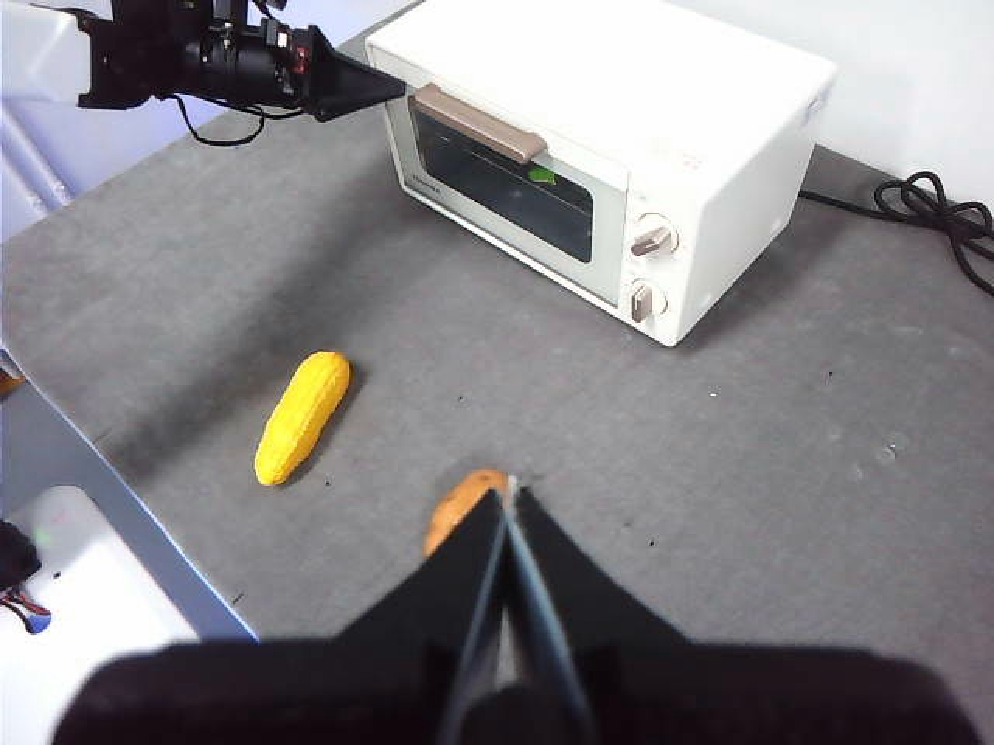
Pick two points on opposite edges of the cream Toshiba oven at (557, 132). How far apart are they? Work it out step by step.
Real span ~ 42.4 cm
Edge pixels: (371, 64), (789, 218)
Span in the image = sqrt((789 - 371)**2 + (218 - 64)**2) = 445 px
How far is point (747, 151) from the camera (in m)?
0.523
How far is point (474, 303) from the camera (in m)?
0.712
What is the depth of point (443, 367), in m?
0.668
